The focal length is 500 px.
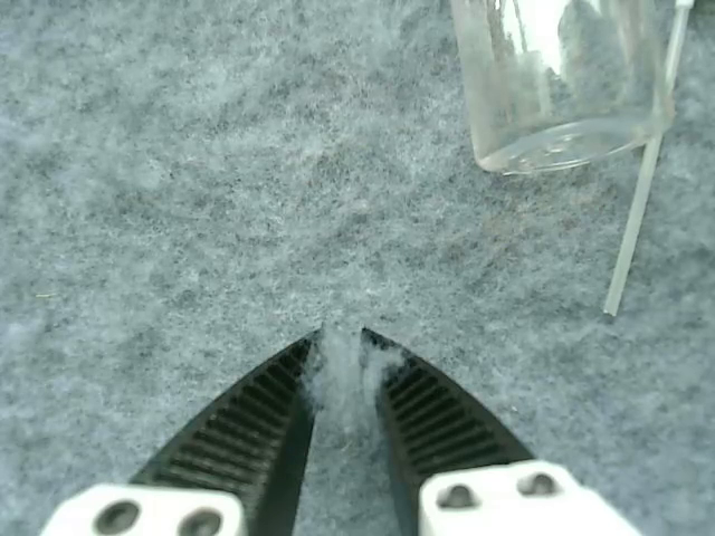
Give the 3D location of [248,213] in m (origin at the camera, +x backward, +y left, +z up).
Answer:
(-0.142, 0.031, 0.015)

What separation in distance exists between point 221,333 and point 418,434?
0.222 ft

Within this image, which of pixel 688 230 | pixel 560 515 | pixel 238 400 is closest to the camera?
pixel 560 515

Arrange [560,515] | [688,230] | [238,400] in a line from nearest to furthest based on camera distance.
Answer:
1. [560,515]
2. [238,400]
3. [688,230]

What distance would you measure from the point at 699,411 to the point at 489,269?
0.207 ft

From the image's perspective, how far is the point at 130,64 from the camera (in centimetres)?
14.9

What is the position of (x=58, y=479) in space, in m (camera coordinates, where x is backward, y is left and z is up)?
(-0.142, 0.084, -0.059)

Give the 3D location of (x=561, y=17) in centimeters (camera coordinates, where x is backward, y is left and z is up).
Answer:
(-10.6, -4.2, 5.2)

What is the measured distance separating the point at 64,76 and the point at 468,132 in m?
0.120

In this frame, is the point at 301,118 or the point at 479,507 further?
the point at 301,118

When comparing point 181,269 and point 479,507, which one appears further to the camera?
point 181,269

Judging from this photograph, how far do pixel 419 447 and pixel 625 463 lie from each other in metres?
0.069

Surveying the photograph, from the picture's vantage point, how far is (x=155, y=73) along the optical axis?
148 millimetres

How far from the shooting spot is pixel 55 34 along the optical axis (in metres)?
0.152

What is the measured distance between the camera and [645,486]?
127 millimetres

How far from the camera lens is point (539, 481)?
3.10 inches

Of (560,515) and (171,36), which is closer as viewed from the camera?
(560,515)

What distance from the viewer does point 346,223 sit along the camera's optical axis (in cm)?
13.9

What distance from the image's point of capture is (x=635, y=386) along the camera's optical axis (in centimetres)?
12.9

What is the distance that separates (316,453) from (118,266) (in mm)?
77

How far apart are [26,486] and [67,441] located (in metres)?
0.018

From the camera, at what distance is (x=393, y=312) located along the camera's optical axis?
0.136 metres

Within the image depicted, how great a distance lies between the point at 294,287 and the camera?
0.139m
